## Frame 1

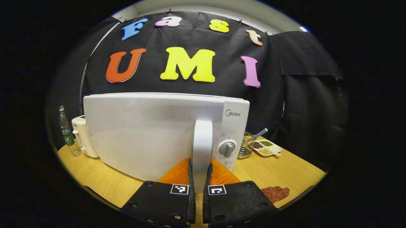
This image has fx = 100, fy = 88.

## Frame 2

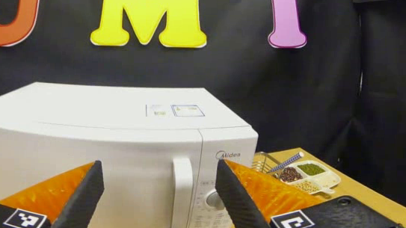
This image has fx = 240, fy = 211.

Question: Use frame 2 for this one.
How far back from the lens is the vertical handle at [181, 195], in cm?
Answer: 27.1

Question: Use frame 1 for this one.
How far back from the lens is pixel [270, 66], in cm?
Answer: 64.3

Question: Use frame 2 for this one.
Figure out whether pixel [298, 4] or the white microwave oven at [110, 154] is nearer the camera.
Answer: white microwave oven at [110, 154]

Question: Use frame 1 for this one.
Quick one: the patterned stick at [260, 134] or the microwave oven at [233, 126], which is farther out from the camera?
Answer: patterned stick

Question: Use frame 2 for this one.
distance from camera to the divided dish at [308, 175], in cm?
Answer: 55.2

